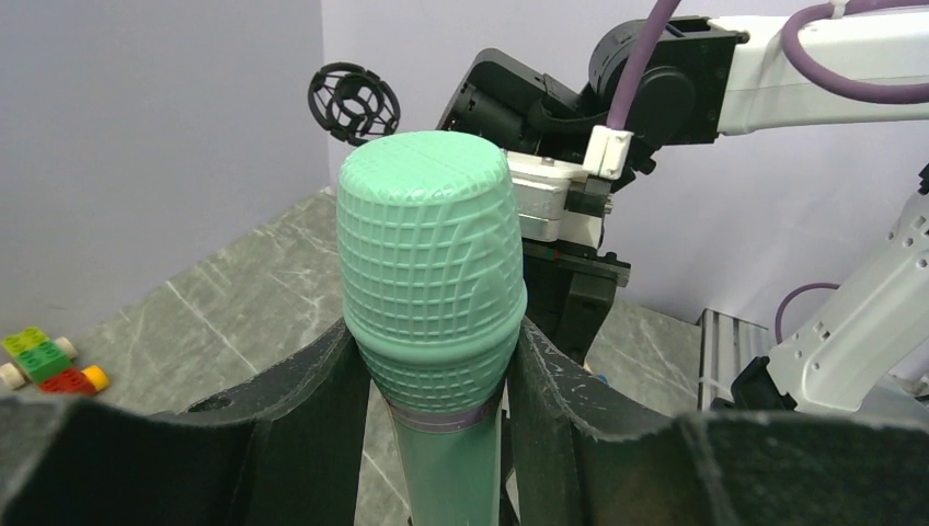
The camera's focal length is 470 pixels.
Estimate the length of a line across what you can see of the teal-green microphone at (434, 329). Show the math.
True size ≈ 3.8 cm
Edge pixels: (354, 336), (519, 323)
Apparent size = √((519 - 354)² + (336 - 323)²) = 166 px
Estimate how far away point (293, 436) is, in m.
0.07
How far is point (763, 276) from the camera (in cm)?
68.3
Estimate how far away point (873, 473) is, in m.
0.03
